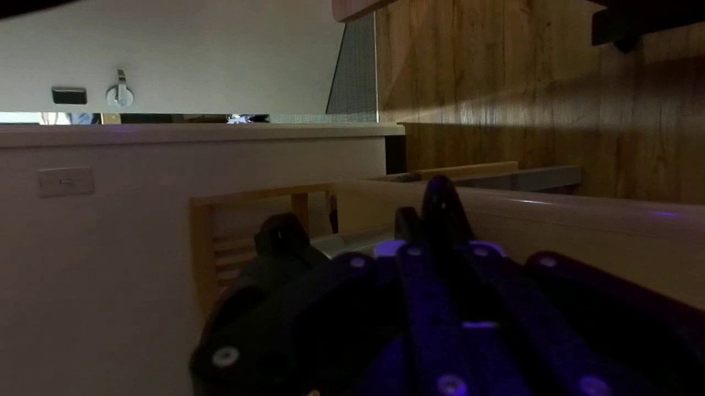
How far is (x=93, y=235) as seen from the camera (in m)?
1.087

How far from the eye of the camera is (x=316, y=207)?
4.678 feet

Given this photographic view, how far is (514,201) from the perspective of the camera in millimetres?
436

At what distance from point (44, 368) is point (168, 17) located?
1.193 metres

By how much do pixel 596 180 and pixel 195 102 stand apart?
148.5 cm

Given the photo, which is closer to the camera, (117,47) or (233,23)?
(117,47)

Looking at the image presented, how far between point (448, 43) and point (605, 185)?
694mm

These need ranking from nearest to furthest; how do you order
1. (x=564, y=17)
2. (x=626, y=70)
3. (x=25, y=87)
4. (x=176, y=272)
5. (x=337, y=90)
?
1. (x=626, y=70)
2. (x=564, y=17)
3. (x=176, y=272)
4. (x=25, y=87)
5. (x=337, y=90)

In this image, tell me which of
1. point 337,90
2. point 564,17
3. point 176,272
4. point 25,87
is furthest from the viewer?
point 337,90

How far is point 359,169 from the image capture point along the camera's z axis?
154.5cm

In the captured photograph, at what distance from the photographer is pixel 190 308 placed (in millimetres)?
1249

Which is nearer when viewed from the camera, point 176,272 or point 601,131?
point 601,131

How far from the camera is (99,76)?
1.493 meters

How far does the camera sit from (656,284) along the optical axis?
1.109 feet

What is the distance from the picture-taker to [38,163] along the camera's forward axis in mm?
1009

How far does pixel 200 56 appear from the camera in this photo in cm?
159.9

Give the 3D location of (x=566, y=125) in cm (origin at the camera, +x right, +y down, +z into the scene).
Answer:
(59.9, -20.8, 114.5)

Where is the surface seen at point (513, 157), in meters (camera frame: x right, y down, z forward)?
(0.505, -0.133, 1.292)

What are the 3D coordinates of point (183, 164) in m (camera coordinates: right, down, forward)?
(-0.507, -0.103, 1.194)

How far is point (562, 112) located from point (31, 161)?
4.611 feet

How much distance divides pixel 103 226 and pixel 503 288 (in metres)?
1.228

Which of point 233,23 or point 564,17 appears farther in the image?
point 233,23

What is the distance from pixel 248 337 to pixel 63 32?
1703 millimetres
